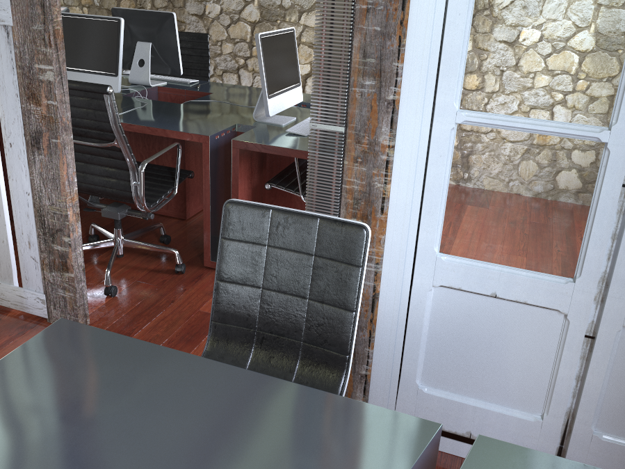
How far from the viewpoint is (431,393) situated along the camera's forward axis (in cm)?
210

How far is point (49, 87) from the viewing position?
229cm

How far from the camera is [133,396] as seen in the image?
1340mm

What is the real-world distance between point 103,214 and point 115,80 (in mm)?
849

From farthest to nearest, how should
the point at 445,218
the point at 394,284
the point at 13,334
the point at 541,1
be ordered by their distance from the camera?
the point at 13,334
the point at 394,284
the point at 445,218
the point at 541,1

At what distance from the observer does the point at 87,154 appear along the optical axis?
115 inches

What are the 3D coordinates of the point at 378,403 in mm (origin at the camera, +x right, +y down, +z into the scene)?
(232, 590, 2189)

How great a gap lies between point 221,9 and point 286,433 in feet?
14.4

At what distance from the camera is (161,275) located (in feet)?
10.6

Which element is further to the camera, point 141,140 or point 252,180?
point 141,140

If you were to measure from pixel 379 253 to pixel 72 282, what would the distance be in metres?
1.40

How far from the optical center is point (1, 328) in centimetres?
271

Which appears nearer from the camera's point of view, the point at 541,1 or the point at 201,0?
the point at 541,1

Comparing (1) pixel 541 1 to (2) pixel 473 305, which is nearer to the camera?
(1) pixel 541 1

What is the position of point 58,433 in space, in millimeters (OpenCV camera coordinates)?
(-500, 391, 1229)

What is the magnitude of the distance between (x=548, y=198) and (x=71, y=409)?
1.33 meters

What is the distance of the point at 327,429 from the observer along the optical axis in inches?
50.4

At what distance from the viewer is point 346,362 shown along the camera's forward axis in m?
1.67

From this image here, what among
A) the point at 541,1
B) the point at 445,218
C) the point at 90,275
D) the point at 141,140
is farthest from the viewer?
the point at 141,140

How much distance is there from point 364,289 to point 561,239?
24.6 inches

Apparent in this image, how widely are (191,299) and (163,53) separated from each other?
1880 mm

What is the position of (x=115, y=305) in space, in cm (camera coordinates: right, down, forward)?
(-94, 33, 293)

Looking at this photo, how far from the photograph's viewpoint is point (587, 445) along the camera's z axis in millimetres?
1965
